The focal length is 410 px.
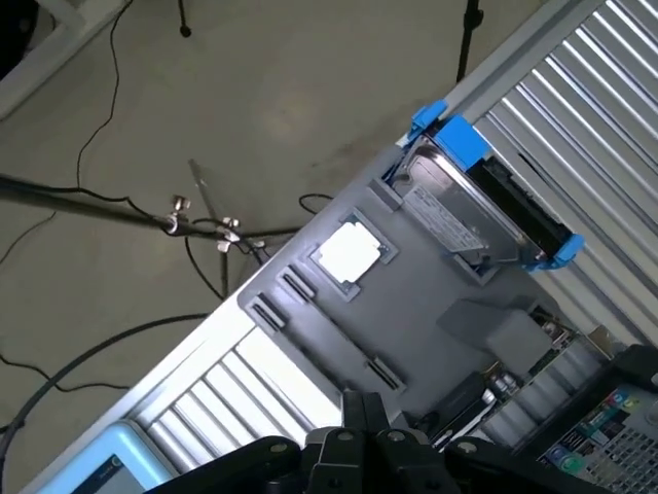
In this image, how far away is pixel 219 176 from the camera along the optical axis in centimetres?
123.7

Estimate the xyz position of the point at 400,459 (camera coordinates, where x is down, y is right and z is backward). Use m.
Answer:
(0.050, 0.017, -0.097)

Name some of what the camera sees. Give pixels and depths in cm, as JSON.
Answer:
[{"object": "slatted worktop", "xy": [596, 114], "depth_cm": 37.9}, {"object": "grey tray", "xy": [432, 308], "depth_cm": 36.4}]

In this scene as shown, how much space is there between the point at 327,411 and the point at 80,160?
4.081ft

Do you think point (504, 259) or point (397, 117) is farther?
point (397, 117)

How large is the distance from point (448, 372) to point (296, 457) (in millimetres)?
288

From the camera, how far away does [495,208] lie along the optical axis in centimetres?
22.1

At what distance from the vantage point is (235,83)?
4.114 ft

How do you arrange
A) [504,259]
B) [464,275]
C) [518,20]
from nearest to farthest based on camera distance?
1. [504,259]
2. [464,275]
3. [518,20]

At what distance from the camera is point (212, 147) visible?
1.243 meters

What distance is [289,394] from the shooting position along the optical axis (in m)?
0.371

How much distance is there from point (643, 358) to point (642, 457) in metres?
0.088

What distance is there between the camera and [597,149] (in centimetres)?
37.7

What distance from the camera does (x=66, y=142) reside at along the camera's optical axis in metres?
1.250

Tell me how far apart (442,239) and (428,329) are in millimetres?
86

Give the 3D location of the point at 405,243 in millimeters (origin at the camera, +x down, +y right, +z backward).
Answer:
(-8, 70, -366)

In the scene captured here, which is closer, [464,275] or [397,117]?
[464,275]

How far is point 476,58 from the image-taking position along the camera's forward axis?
1.218 metres
